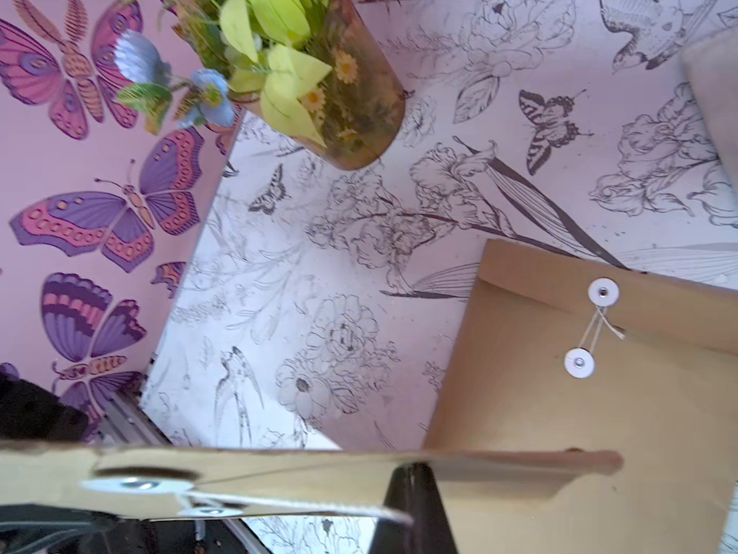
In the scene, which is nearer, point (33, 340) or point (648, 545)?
point (648, 545)

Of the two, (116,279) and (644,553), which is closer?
(644,553)

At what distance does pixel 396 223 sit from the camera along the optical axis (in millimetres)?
450

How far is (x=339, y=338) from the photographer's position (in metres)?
0.466

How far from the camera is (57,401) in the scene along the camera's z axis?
234 mm

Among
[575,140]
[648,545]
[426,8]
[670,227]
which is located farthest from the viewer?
[426,8]

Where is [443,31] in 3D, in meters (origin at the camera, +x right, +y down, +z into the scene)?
(0.100, -0.297, 0.465)

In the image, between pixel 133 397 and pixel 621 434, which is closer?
pixel 621 434

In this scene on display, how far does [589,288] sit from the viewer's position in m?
0.313

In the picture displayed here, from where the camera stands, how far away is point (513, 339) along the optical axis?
0.345m

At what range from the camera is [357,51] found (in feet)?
1.294

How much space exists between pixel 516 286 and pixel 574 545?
216 mm

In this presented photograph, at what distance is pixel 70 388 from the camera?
673 mm

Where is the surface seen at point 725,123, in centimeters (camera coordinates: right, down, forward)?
(30.6, -12.3, 27.6)

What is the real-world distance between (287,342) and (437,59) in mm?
402

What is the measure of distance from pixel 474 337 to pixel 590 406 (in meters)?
0.120

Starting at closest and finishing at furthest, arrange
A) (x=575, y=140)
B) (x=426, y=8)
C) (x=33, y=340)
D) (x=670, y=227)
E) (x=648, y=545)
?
(x=648, y=545), (x=670, y=227), (x=575, y=140), (x=426, y=8), (x=33, y=340)

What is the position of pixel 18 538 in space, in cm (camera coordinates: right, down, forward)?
(-16.9, 12.0, 19.7)

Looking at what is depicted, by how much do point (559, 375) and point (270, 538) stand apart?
40.1 centimetres

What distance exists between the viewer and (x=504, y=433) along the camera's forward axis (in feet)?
1.093

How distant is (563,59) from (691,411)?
34.1cm

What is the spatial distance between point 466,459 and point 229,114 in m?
0.384

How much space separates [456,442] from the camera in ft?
1.173
